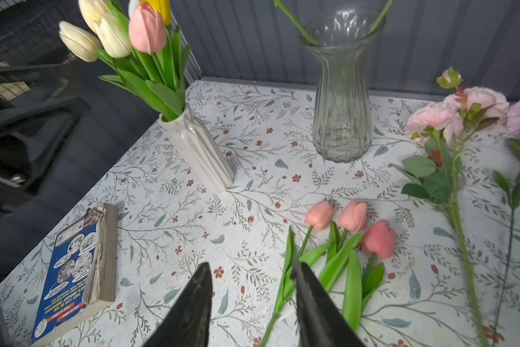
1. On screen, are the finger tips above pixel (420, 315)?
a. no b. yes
b. yes
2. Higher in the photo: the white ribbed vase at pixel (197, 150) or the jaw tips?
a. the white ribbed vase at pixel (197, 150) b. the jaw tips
a. the white ribbed vase at pixel (197, 150)
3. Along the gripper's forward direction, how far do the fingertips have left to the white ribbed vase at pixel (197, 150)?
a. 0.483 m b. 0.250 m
b. 0.250 m
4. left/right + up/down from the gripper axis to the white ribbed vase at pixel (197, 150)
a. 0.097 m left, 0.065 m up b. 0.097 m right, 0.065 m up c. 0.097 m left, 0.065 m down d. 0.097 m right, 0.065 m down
c. 0.097 m left, 0.065 m down
